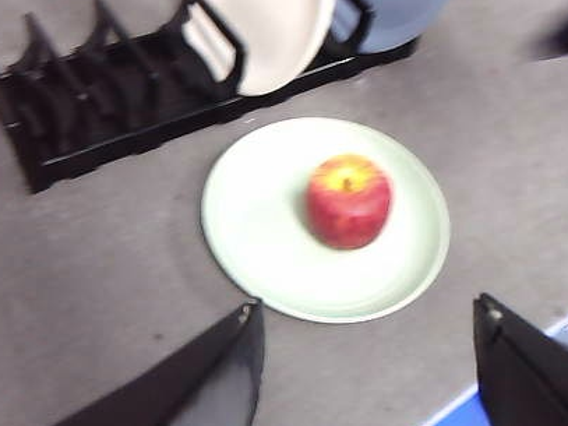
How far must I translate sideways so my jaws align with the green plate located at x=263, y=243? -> Roughly 8.7cm to the left.
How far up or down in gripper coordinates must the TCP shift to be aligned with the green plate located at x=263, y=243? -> Shift 14.8cm down.
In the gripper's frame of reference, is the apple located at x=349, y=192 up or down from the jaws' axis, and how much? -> The gripper should go 10.3cm down.
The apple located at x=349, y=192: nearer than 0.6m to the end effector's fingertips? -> yes
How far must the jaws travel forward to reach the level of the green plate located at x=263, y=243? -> 34.8cm in the pointing direction.
